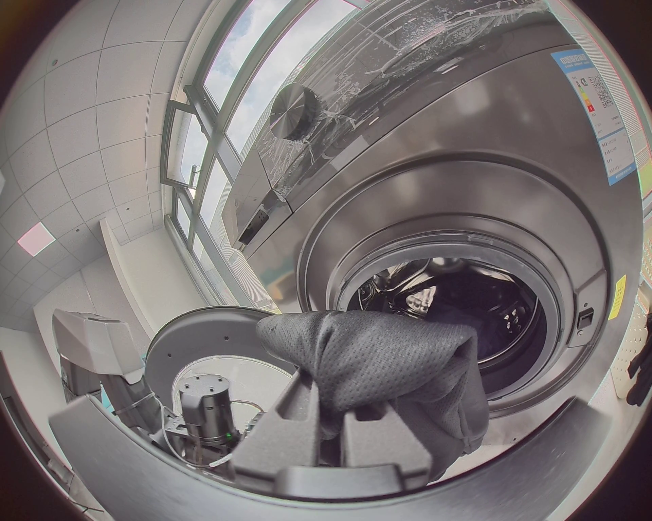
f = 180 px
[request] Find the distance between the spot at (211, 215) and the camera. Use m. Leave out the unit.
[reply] 2.09
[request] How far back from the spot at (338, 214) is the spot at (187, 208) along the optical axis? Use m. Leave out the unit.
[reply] 2.04
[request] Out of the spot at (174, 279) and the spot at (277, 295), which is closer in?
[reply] spot at (277, 295)
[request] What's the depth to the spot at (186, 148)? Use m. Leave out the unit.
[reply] 1.70
